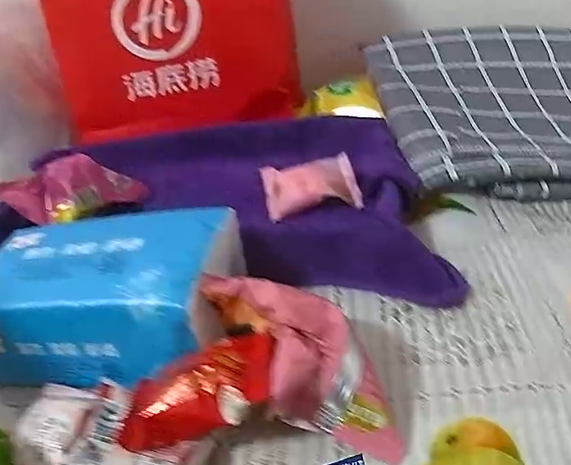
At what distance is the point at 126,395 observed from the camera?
0.221 metres

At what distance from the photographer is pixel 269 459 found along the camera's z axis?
201mm

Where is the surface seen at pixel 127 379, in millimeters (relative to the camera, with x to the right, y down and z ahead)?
(-81, 71, 240)

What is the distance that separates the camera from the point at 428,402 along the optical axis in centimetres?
21.7

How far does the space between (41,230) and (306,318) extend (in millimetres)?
191

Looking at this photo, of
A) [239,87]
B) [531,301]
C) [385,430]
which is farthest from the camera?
[239,87]

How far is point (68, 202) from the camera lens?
14.44 inches

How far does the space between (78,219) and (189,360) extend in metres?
0.207

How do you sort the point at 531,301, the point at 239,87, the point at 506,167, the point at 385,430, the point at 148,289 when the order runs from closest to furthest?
the point at 385,430, the point at 148,289, the point at 531,301, the point at 506,167, the point at 239,87

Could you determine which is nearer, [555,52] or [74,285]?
[74,285]

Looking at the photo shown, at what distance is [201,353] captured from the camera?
0.671ft

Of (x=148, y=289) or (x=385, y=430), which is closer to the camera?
(x=385, y=430)

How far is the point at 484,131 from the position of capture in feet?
1.336

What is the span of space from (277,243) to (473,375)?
132mm

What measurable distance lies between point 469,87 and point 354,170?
16.1 cm

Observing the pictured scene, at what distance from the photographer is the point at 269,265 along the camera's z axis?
0.302 m

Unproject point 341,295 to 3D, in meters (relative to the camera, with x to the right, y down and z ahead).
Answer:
(0.032, 0.036, 0.292)

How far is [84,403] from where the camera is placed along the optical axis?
8.68 inches

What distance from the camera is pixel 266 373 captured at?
189 millimetres

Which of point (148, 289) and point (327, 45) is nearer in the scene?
point (148, 289)

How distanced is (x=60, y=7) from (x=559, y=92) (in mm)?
491

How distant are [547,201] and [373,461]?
282 mm

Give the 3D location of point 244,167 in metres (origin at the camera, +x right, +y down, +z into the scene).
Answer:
(-0.037, -0.060, 0.460)
